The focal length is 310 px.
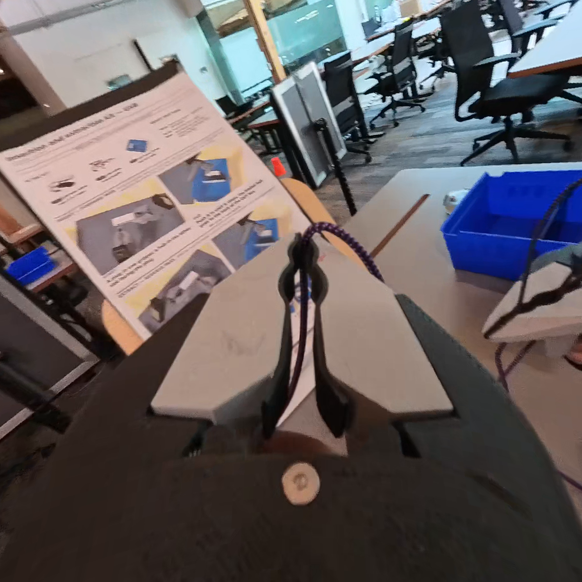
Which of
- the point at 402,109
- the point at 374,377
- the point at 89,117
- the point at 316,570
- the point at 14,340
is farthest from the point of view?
the point at 402,109

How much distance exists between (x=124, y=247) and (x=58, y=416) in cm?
48.8

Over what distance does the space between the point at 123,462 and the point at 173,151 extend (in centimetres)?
47.5

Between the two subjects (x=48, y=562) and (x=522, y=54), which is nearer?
(x=48, y=562)

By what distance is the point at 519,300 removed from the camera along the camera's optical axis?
0.251 m

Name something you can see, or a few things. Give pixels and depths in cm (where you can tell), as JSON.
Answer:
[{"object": "worktop", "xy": [577, 417], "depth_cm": 36.5}, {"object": "blue bin", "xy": [529, 215], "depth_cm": 61.1}, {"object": "purple braided cable", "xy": [352, 244]}]

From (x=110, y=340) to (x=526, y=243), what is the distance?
2.645 m

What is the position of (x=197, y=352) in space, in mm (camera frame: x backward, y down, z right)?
(-79, 14, -22)

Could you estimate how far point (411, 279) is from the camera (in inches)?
24.73

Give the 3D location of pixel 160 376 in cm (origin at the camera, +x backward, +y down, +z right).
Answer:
(-7.4, 1.8, -2.9)

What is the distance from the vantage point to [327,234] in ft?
1.631

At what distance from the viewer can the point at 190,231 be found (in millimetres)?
432

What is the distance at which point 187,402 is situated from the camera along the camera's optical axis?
0.226 feet

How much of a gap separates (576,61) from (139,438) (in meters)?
1.986

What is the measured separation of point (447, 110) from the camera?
3.330m

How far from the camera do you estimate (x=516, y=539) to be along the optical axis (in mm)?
46

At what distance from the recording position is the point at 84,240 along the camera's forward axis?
0.400 metres

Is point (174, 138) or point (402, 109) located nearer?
point (174, 138)
